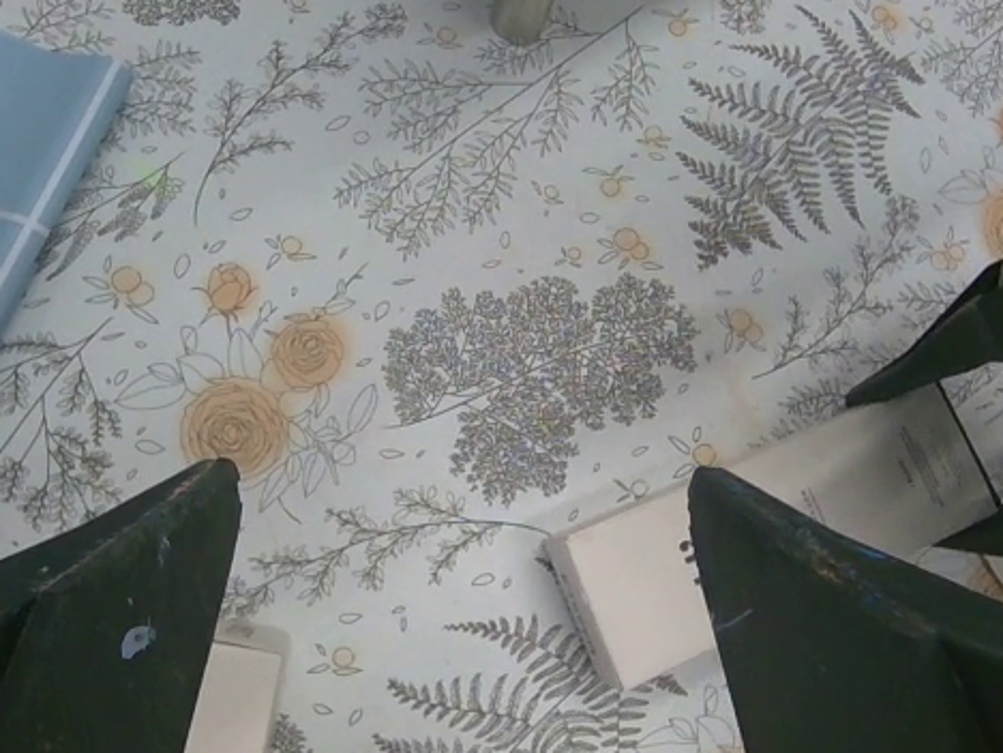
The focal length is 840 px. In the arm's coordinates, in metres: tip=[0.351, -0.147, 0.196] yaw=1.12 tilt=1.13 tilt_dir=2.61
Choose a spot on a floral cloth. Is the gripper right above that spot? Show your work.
Floral cloth: pixel (470, 284)
Spot straight below the gripper: (386, 541)
Gap right in the picture ≈ 0.030 m
Gap up in the picture ≈ 0.103 m
Picture right, in the arm's axes = (cos(yaw), sin(yaw)) = (cos(1.12), sin(1.12)) = (0.436, 0.900)
Picture up, in the arm's axes = (-sin(yaw), cos(yaw)) = (-0.900, 0.436)
Move = gap right × picture right + gap up × picture up = 0.030 × (0.436, 0.900) + 0.103 × (-0.900, 0.436) = (-0.080, 0.072) m
Goal = tip + move = (0.351, -0.147) + (-0.080, 0.072) = (0.271, -0.075) m
Distance to move = √((-0.080)² + 0.072²) = 0.108 m
Lined up (within 0.02 m)? 0.108 ≥ 0.02, so no
